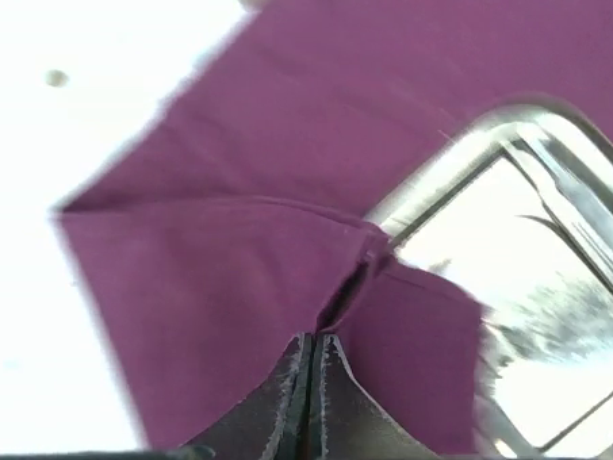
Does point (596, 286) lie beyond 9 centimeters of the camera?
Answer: yes
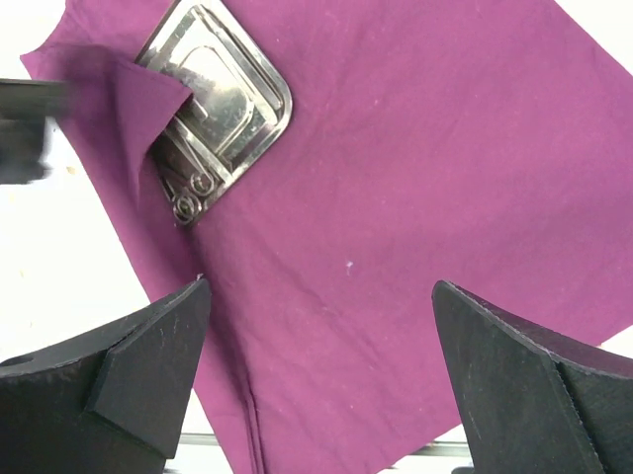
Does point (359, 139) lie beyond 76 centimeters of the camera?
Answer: no
